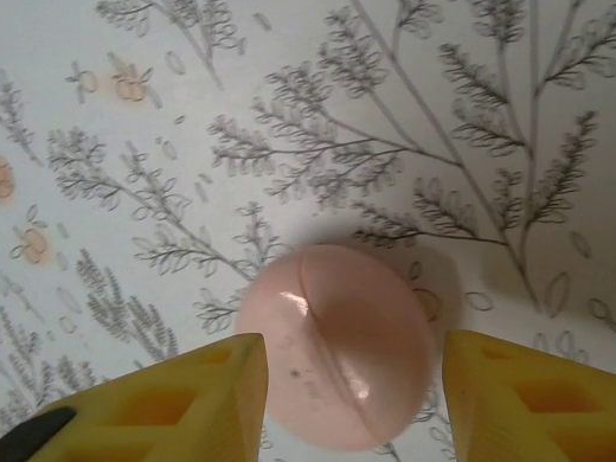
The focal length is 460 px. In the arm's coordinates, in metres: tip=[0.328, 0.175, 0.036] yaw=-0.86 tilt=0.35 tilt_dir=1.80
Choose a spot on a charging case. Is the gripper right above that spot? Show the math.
Charging case: at (340, 344)
Spot straight below the gripper: (369, 324)
Offset right in the image ≈ -0.006 m
Offset up in the image ≈ -0.005 m
Image right, in the arm's axes = (cos(yaw), sin(yaw)) = (cos(-0.86), sin(-0.86)) = (0.652, -0.758)
Image up, in the arm's axes = (-sin(yaw), cos(yaw)) = (0.758, 0.652)
Move = offset right × image right + offset up × image up = -0.006 × (0.652, -0.758) + (-0.005) × (0.758, 0.652) = (-0.008, 0.001) m
Goal = tip + move = (0.328, 0.175) + (-0.008, 0.001) = (0.320, 0.176) m
Length of the move = √((-0.008)² + 0.001²) = 0.008 m
Lined up (within 0.02 m)? 0.008 < 0.02, so yes
